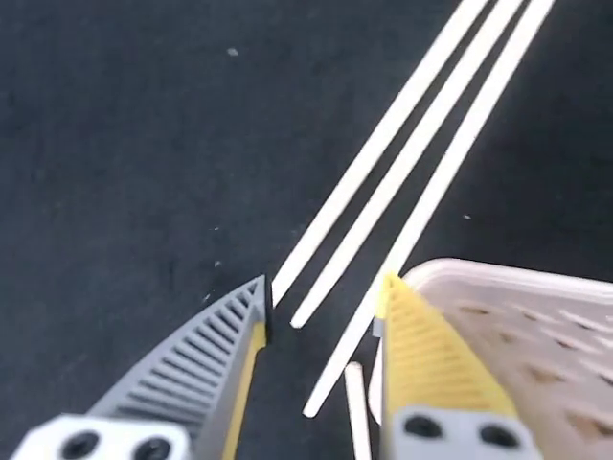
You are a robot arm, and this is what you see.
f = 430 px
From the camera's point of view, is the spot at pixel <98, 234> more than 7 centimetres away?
yes

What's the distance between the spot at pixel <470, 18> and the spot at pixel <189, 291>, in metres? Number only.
0.129

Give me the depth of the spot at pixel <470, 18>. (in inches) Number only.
5.3

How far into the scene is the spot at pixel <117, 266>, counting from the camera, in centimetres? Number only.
15.3

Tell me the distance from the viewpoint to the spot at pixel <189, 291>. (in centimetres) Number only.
15.5

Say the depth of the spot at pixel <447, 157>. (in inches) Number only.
5.7

